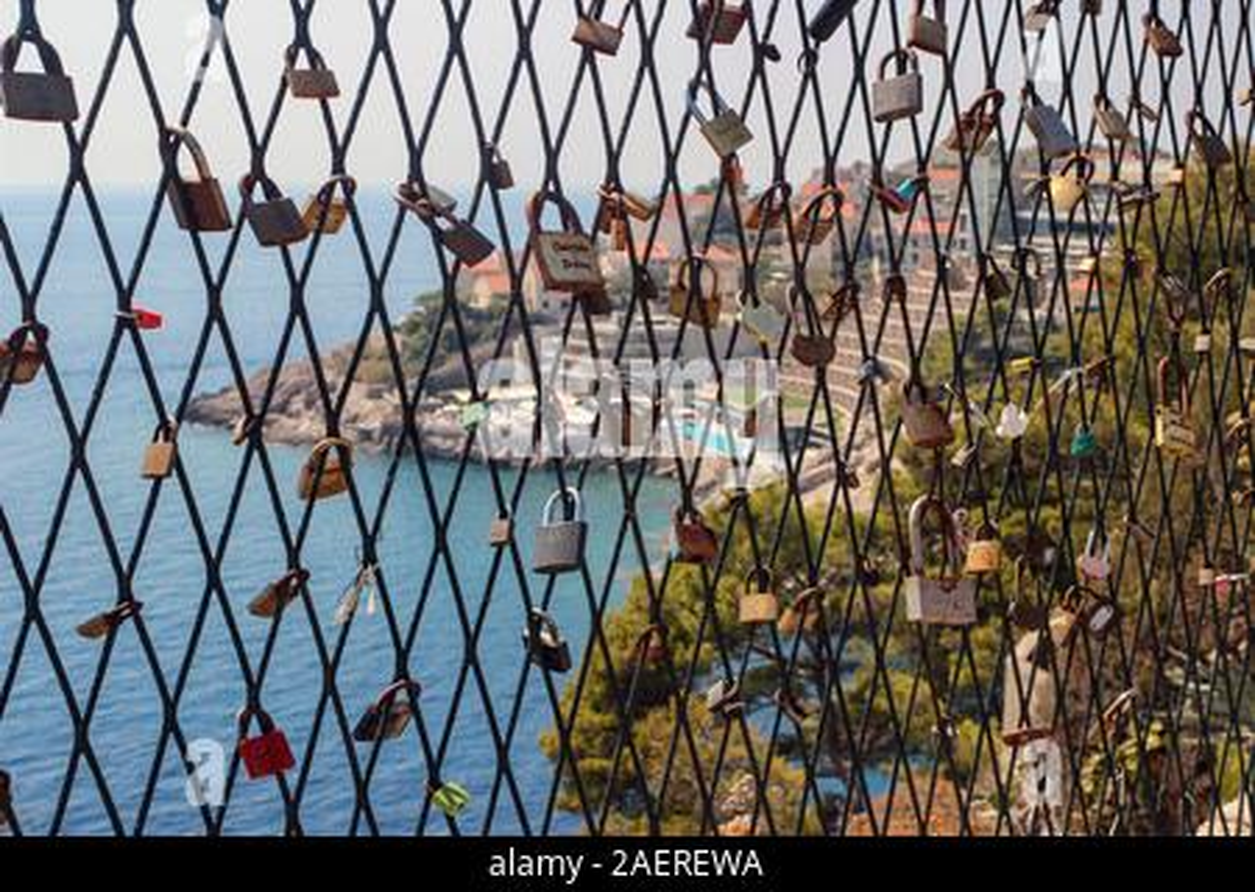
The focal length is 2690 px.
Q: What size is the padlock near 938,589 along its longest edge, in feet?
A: 0.3 ft.
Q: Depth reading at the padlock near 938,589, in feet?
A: 5.6 ft.
